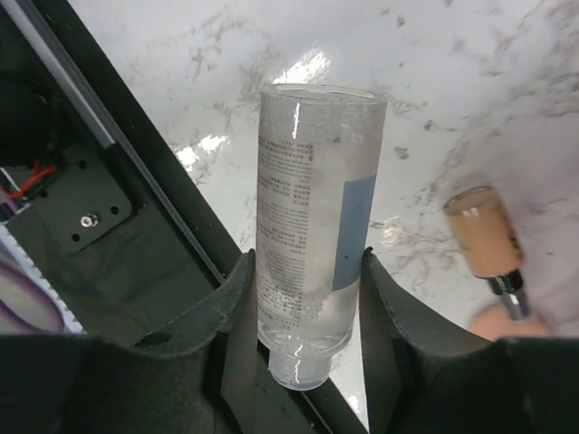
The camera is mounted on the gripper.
If an outpainting tool extended the scene outward past the tube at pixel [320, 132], away from the tan bottle at pixel [477, 217], which border would grow, left or right? Answer: left
A time-of-flight sensor at the camera times light round trips. Which gives the longer round trip: the tube or the tan bottle at pixel [477, 217]? Answer: the tan bottle
If a tracker's offset is estimated x minus true x (rightward positive), and it put the estimate on the tube when the truth was the tan bottle at pixel [477, 217], is the offset positive or negative? Answer: negative
With y measured upward from the image's bottom edge, is the y of the tan bottle at pixel [477, 217] less than the y of the tube? Answer: yes
